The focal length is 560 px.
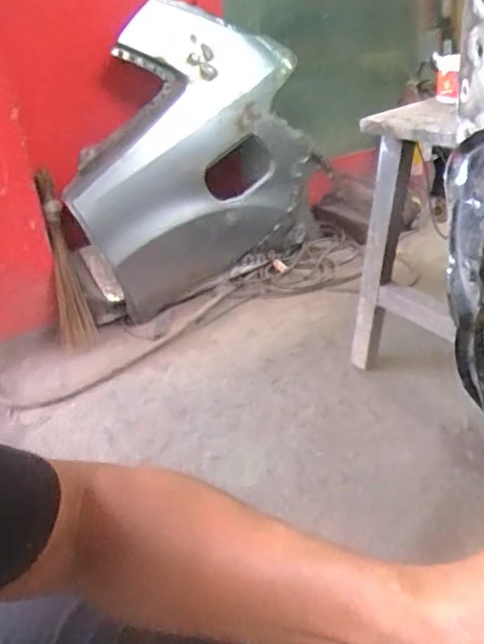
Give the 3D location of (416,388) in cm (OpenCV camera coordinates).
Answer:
(39.9, 15.0, 127.1)

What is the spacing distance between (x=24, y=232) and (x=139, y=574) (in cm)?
135.0

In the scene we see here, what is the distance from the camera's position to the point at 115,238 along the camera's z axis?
1642mm

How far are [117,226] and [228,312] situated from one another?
411 mm

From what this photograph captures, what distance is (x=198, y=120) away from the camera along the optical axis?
163.0 centimetres

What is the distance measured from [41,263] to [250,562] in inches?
56.37

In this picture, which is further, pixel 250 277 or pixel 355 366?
pixel 250 277

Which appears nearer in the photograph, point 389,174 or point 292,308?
point 389,174

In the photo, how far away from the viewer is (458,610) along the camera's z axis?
0.210m

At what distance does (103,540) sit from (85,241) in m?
1.291

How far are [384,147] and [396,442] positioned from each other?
1.934 feet

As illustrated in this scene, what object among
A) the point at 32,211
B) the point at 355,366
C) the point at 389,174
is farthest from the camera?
the point at 32,211

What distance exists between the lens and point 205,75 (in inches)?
62.77

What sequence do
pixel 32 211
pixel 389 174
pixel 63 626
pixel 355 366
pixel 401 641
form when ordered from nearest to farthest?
pixel 401 641
pixel 63 626
pixel 389 174
pixel 355 366
pixel 32 211

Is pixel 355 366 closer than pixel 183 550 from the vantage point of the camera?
No

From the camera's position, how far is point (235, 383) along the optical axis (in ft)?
4.436

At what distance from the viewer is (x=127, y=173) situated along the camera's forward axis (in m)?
1.593

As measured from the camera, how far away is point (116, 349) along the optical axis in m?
1.584

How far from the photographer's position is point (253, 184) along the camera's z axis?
1.679m

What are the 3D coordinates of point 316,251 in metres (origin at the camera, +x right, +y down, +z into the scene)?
(0.260, -0.248, 1.928)

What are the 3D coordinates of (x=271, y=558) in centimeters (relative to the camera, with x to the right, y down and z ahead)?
(1.5, 11.6, 28.9)

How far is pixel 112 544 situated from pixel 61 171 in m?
1.652

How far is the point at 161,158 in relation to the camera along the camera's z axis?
1.606 meters
